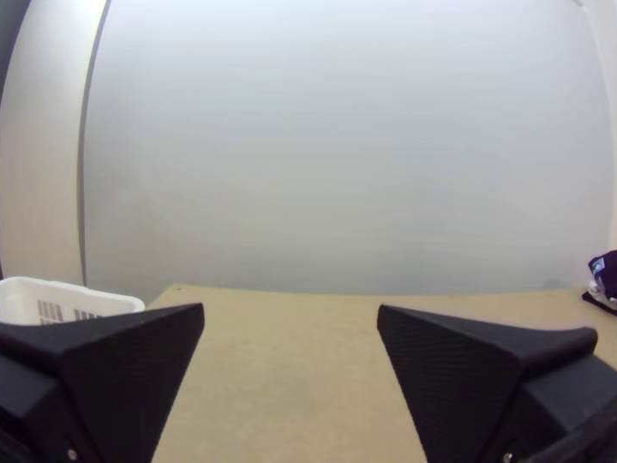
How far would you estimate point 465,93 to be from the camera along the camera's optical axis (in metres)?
0.621

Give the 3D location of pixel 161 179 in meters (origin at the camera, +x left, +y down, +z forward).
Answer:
(0.351, -0.127, 0.640)

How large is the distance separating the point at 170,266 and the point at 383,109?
64.0 centimetres

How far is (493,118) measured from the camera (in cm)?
63.6

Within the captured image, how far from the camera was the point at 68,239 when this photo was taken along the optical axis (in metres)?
0.661

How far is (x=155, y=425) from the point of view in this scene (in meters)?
0.063

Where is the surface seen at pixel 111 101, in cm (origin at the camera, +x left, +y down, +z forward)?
(50.6, -34.5, 59.1)

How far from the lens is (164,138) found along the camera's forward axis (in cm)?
61.9

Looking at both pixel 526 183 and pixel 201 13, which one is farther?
pixel 526 183

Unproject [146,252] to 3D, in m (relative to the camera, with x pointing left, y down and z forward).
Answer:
(0.415, 0.053, 0.675)

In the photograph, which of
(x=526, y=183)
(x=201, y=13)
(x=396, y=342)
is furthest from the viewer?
(x=526, y=183)

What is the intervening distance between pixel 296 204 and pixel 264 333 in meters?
0.370

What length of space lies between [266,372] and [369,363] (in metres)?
0.113

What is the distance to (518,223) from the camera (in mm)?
698

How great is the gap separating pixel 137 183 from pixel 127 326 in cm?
70.8

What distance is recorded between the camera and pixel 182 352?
84 millimetres

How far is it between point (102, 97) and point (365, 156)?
2.302 feet

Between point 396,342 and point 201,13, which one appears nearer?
point 396,342

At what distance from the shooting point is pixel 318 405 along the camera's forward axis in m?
0.230

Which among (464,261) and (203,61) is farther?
(464,261)

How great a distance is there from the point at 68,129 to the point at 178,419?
2.732 ft

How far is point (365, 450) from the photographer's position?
18.0cm

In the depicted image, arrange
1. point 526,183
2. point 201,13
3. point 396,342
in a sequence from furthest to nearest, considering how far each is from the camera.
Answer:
point 526,183, point 201,13, point 396,342
